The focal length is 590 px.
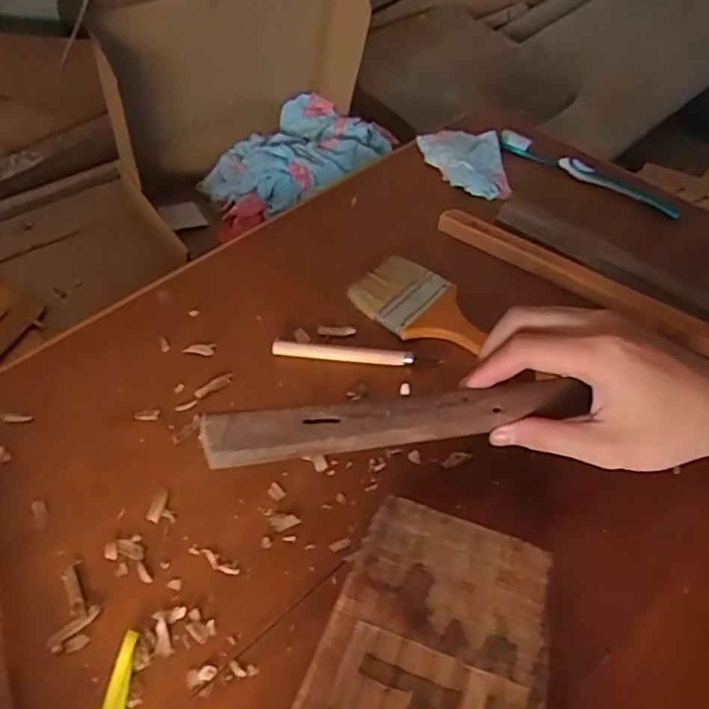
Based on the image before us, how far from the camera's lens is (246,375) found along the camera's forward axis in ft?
1.458

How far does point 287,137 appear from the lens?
0.758 metres

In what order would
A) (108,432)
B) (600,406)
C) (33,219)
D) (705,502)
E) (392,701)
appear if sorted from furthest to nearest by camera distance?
(33,219) → (108,432) → (705,502) → (600,406) → (392,701)

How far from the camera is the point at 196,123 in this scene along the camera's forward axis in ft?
2.604

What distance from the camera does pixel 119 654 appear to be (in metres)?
0.326

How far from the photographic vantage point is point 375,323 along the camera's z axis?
468 mm

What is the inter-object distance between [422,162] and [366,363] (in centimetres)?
25.3

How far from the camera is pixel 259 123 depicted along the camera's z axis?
827mm

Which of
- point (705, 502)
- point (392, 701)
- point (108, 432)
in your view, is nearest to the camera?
point (392, 701)

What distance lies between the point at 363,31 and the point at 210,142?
27.0 centimetres

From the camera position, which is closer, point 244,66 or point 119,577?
point 119,577

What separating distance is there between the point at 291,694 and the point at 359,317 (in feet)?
0.871

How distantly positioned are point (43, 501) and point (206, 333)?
0.164 metres

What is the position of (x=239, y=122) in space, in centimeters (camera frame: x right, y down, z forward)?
(-15.9, -32.2, 82.1)

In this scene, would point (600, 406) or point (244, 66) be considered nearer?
point (600, 406)

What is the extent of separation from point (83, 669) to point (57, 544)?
0.259ft

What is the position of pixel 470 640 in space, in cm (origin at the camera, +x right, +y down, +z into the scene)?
(5.7, 14.1, 29.3)

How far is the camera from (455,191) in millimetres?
574

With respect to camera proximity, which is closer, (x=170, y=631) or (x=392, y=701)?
(x=392, y=701)

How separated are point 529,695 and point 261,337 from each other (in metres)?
0.300

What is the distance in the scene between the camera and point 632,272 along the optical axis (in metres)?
0.463

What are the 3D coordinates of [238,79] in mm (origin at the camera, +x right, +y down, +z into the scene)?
(-151, -357, 768)

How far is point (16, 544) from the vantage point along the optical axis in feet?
1.212
